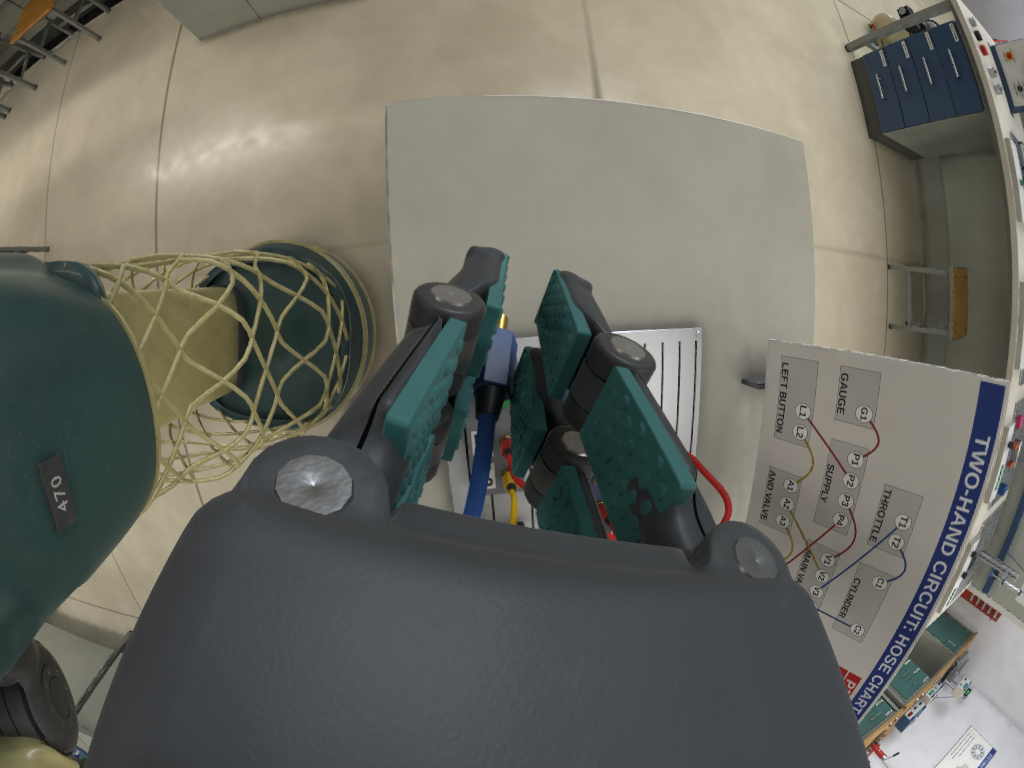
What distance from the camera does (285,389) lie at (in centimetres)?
101.2

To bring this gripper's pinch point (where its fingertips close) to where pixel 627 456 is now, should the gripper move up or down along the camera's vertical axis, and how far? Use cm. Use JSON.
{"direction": "down", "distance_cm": 2.4}

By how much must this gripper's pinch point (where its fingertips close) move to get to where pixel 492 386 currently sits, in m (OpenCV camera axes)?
(-0.006, 0.011, 0.013)

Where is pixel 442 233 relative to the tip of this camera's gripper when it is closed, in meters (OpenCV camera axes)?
(-0.077, -0.159, 0.313)

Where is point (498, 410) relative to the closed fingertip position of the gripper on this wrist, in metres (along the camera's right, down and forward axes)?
(-0.003, 0.019, 0.011)

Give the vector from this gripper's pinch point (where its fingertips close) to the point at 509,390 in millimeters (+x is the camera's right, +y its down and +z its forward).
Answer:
(0, 13, 16)

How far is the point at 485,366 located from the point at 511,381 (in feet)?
0.04

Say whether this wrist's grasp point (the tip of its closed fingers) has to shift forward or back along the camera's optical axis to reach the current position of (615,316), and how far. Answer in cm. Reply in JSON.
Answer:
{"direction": "forward", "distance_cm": 35.9}

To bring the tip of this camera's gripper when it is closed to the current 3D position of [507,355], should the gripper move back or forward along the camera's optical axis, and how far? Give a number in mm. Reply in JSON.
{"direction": "forward", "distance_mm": 20}

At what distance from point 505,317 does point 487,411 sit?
4.6 centimetres

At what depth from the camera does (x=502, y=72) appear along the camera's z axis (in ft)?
3.56

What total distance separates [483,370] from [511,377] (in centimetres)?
1.1

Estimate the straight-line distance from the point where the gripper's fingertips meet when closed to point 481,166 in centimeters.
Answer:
38.5

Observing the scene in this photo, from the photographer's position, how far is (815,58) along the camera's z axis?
115.6cm

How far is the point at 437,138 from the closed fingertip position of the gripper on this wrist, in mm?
405

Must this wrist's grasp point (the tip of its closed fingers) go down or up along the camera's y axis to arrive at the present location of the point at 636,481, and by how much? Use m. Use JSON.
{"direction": "down", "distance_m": 0.027}

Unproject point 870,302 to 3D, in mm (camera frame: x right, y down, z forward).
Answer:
(1738, -395, 1453)

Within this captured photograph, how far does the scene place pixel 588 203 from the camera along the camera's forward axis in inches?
17.86

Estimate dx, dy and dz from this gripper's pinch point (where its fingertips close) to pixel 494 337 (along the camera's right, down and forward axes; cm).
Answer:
(-0.5, -0.7, 2.3)

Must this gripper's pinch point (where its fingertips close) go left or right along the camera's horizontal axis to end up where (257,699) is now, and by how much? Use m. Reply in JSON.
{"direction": "left", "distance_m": 0.016}
